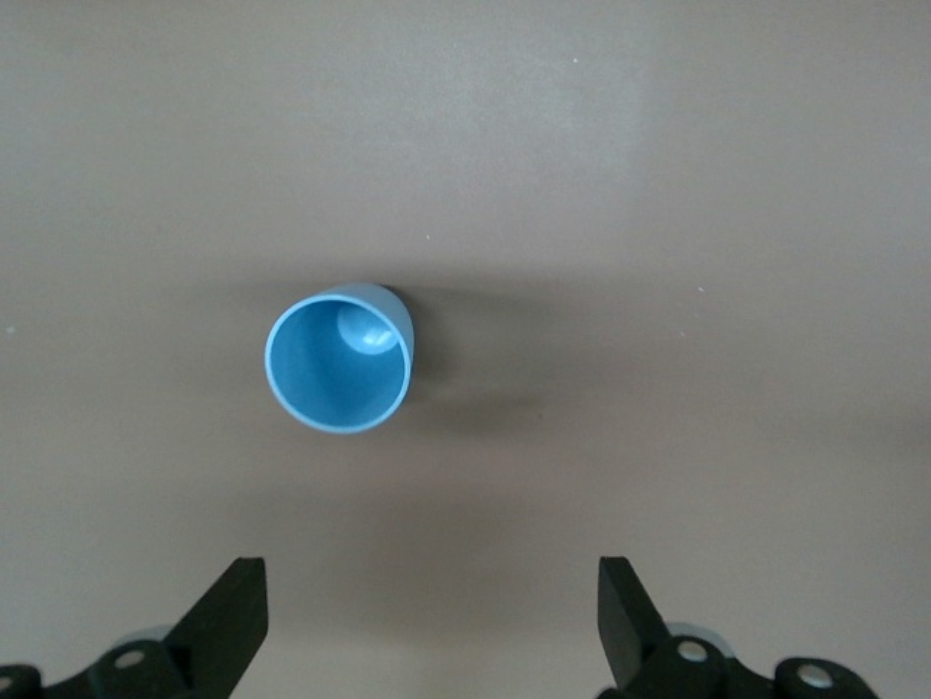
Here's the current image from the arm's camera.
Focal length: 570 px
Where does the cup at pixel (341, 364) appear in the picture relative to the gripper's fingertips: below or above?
Above.
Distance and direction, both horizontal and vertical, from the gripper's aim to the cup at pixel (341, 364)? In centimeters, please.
Left: 7.9 cm, up: 3.6 cm.
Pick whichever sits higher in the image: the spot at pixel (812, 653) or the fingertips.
The fingertips.
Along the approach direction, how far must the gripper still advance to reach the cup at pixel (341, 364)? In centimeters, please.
22.7 cm.
